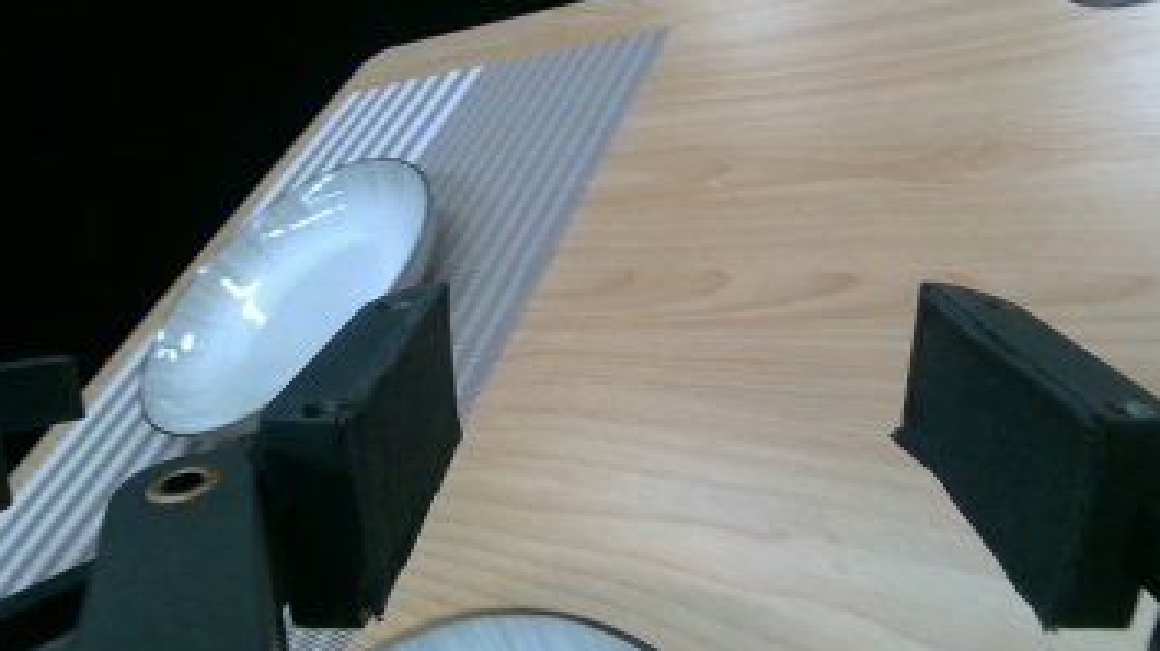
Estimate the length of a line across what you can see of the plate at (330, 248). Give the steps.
Real size ≈ 18.5 cm
Edge pixels: (145, 418), (419, 172)
Apparent size = √((419 - 145)² + (418 - 172)²) = 368 px
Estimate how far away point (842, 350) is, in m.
0.23
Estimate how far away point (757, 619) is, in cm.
19.3
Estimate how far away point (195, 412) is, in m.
0.36
